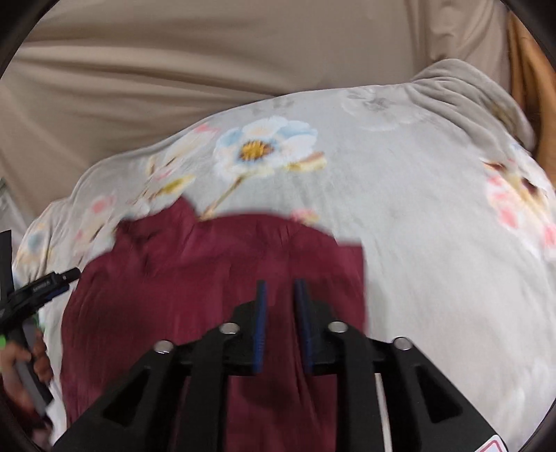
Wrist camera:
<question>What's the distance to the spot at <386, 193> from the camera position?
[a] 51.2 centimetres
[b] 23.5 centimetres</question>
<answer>[b]</answer>
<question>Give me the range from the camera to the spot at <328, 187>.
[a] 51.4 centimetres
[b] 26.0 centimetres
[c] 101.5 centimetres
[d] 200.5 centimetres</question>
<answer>[b]</answer>
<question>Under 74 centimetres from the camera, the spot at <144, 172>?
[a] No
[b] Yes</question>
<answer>[b]</answer>
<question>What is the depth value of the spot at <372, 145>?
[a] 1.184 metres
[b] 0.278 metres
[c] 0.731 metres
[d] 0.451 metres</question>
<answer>[b]</answer>
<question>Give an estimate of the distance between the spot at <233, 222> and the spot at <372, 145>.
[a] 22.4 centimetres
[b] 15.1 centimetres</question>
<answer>[a]</answer>
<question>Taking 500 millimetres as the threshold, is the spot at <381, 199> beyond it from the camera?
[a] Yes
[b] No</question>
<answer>[b]</answer>
